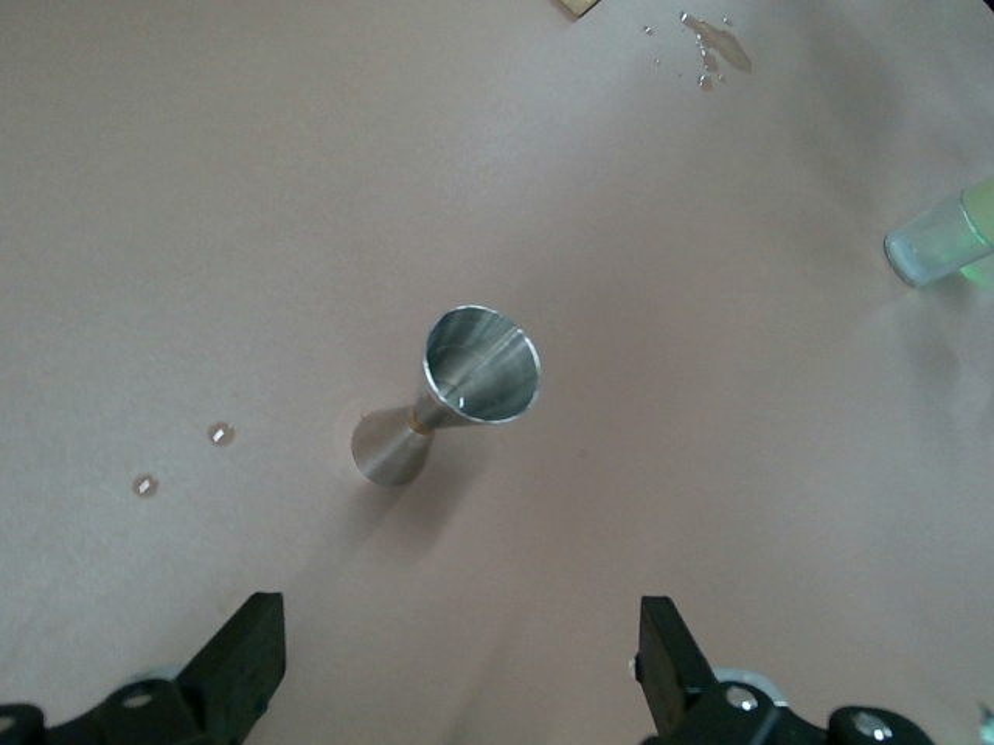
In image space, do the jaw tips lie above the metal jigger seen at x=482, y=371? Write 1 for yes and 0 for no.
0

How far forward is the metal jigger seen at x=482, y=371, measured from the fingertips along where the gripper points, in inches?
Around 3.7 inches

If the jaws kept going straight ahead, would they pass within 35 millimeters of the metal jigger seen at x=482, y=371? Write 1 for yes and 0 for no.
0

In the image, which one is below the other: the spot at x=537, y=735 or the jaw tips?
The spot at x=537, y=735

